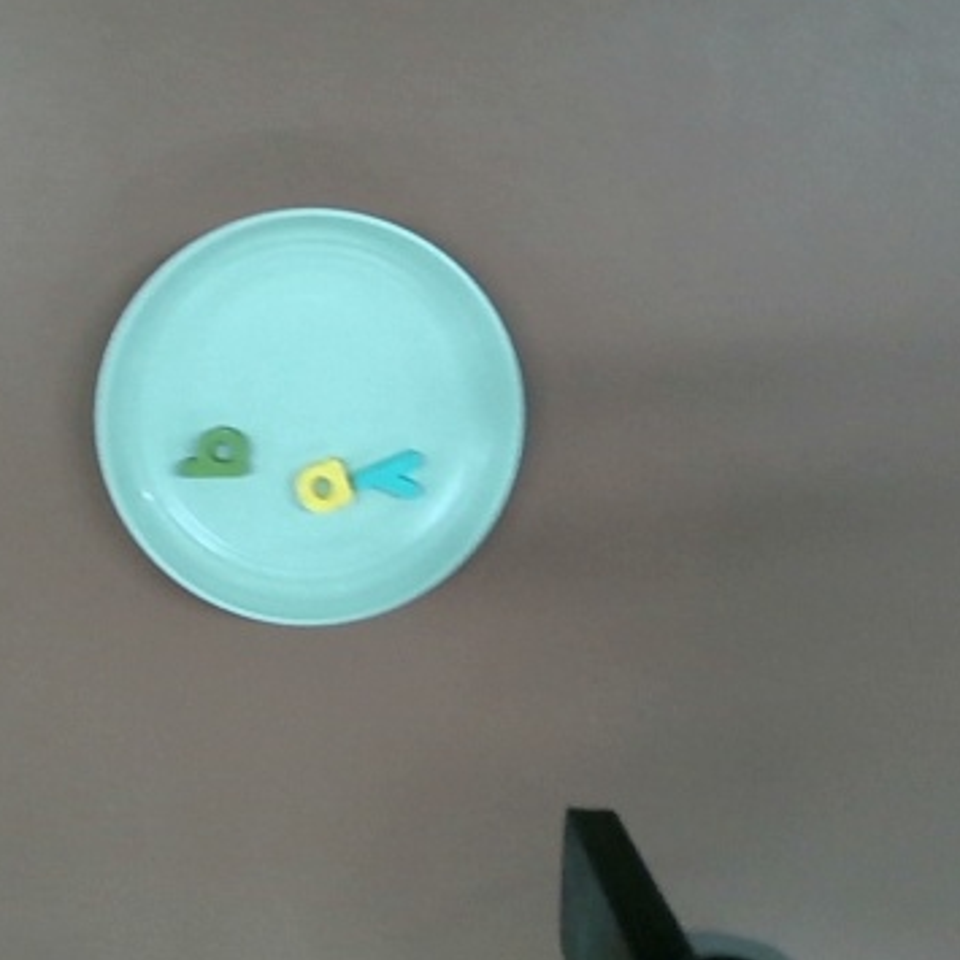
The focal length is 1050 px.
find the forward offset of the green plate at pixel (277, 325) from the fingertips along the approach axis
[a] 34.6 cm
[b] 71.0 cm
[c] 145.8 cm
[d] 299.5 cm
a
Figure out if the end effector must move up or down in its own image frame to point at the green plate at pixel (277, 325).
[a] down
[b] up
b
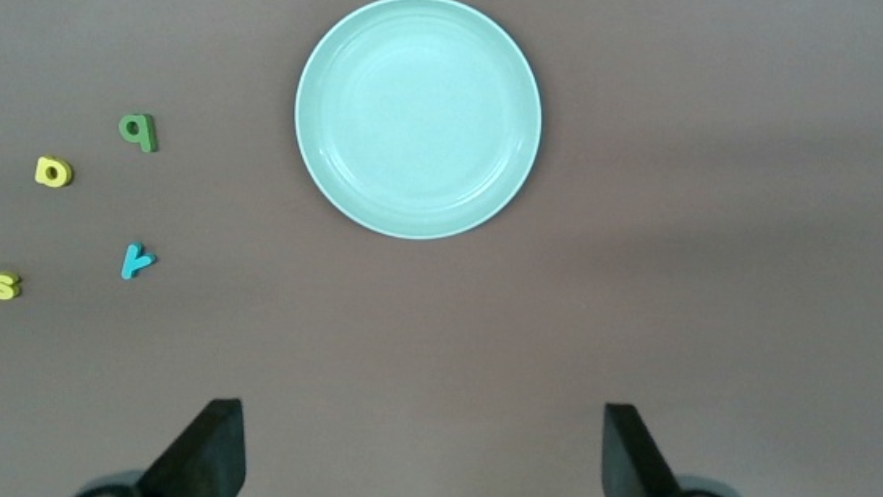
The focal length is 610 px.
find the forward offset of the green plate at pixel (418, 117) from the fingertips along the approach axis
[a] 14.2 cm
[b] 36.3 cm
[c] 22.7 cm
[d] 58.2 cm
b
Figure out if the end effector must move up or down in its own image frame to point at the green plate at pixel (418, 117).
[a] down
[b] up
b
